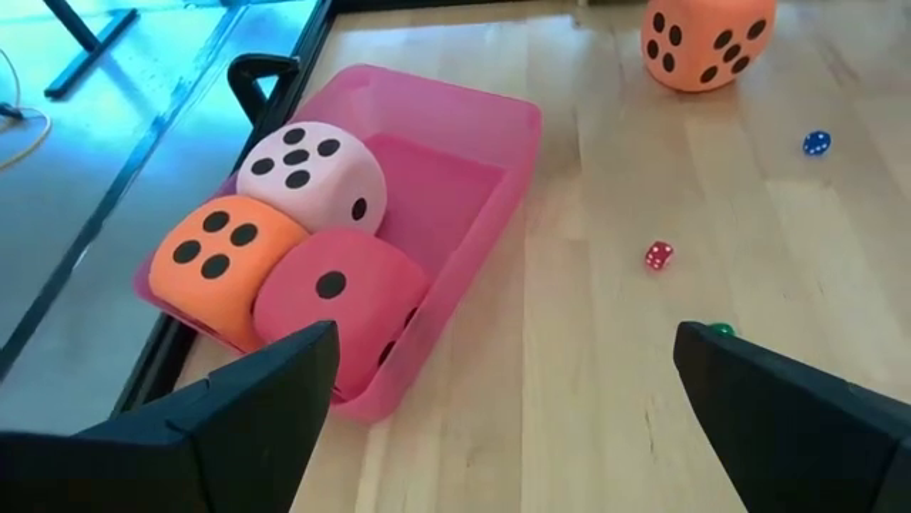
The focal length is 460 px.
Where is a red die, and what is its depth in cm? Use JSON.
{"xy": [346, 280], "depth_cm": 24.8}
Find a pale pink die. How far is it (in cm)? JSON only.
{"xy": [311, 173], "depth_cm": 29.4}
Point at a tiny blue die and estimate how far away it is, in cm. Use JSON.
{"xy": [817, 141], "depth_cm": 36.8}
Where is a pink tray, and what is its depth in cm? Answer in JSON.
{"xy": [450, 136], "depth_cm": 39.5}
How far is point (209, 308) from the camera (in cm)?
24.6
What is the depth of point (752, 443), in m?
0.082
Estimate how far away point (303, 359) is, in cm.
8.8
